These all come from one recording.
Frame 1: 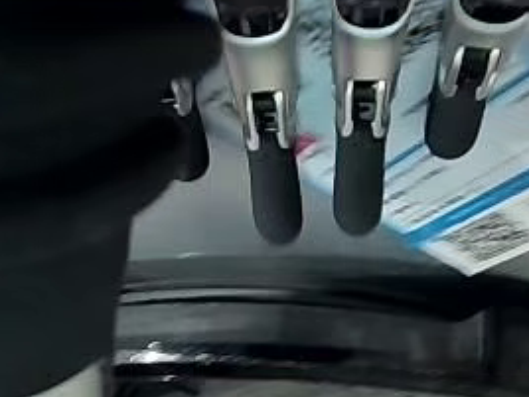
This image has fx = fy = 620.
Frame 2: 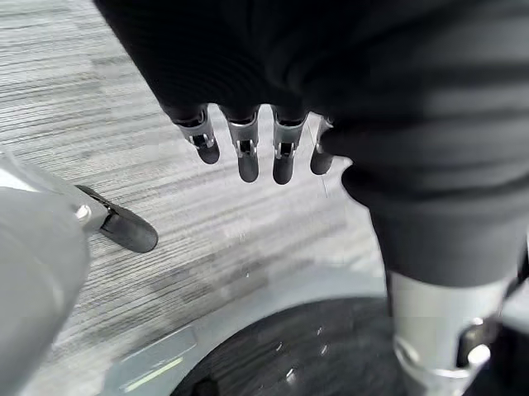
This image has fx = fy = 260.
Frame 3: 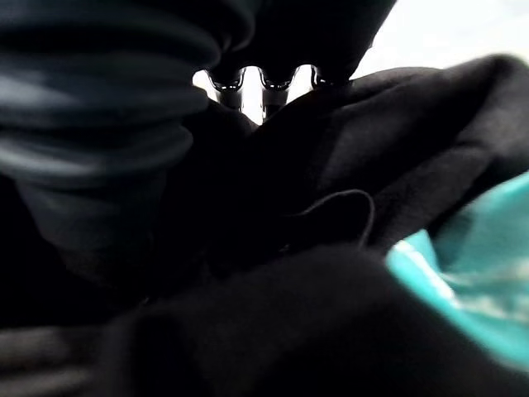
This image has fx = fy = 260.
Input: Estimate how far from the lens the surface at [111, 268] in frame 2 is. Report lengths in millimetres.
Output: 504
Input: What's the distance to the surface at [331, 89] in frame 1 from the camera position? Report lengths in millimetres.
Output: 183
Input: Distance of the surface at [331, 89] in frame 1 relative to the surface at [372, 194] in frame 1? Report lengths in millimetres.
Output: 33
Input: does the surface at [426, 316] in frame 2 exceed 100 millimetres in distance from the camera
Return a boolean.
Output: False
